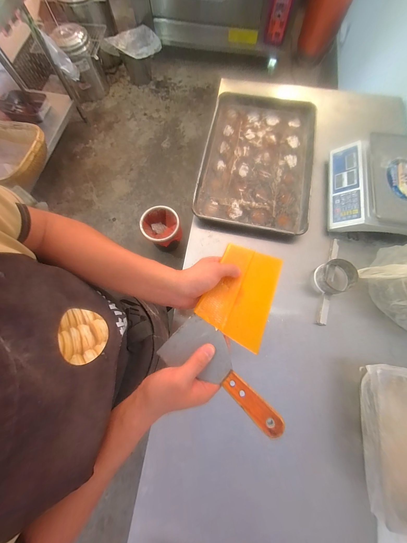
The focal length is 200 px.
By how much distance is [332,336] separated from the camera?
724 millimetres

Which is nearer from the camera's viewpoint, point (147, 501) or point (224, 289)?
point (224, 289)

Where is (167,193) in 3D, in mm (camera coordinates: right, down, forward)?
(-299, -656, 1705)

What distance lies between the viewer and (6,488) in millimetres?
170

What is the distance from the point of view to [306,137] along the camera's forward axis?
837mm

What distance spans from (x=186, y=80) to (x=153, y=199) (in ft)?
4.96

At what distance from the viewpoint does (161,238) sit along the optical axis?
51.43 inches

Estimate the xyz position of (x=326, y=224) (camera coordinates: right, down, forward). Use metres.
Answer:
(0.442, -0.170, 0.729)

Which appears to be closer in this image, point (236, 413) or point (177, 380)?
point (177, 380)

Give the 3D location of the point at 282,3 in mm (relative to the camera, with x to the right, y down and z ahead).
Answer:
(612, -2086, 1578)

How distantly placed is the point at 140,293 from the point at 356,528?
804 mm

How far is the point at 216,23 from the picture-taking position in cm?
177.4

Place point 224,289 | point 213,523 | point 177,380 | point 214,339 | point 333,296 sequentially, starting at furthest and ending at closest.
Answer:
point 333,296 → point 213,523 → point 224,289 → point 214,339 → point 177,380

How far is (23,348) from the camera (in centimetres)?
21.3

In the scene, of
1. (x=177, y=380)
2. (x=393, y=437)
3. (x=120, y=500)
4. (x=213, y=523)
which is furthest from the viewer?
(x=120, y=500)

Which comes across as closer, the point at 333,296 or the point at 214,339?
the point at 214,339

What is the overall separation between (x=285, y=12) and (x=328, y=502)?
291.5cm

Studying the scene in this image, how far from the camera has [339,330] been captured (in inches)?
28.51

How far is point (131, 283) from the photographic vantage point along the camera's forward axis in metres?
0.33

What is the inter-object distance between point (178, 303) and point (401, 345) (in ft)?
2.40

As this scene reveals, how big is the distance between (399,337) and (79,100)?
3.04 metres

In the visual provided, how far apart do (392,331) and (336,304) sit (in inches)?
6.63

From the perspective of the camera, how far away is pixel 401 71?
1.50 metres
